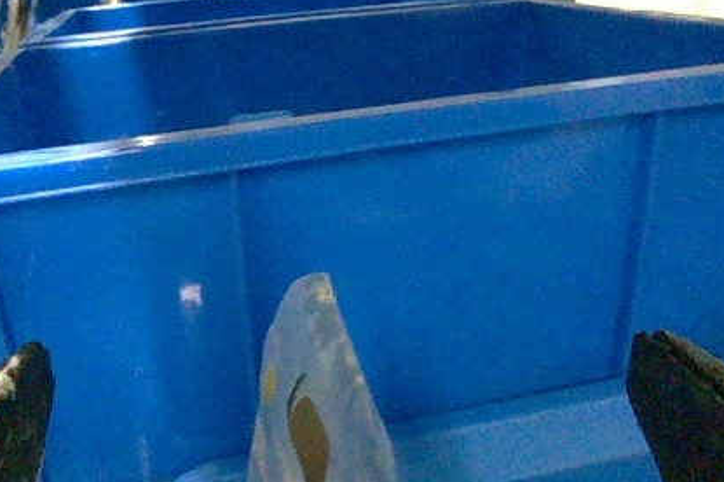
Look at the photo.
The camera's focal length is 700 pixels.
fingers to the flower gift bag at (311, 467) forward along the gripper's pointing direction - 47 mm
left-right and up-down from the gripper axis to the flower gift bag at (311, 467) - 2 mm to the left; 83 mm down
